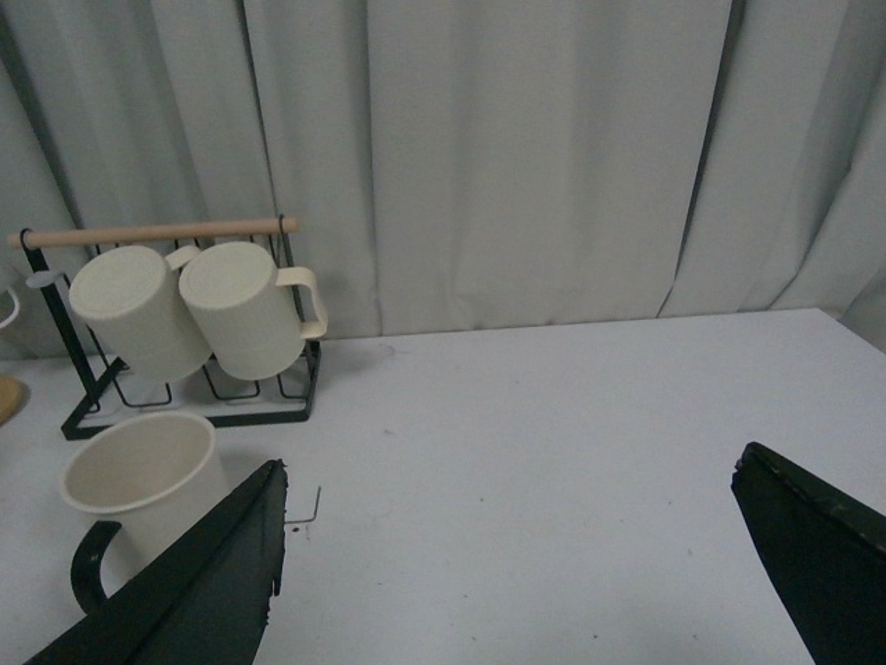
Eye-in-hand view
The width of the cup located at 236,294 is 9.9 cm.
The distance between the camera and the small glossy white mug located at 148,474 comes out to 40.6 cm.
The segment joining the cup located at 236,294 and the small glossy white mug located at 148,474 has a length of 14.8 cm.
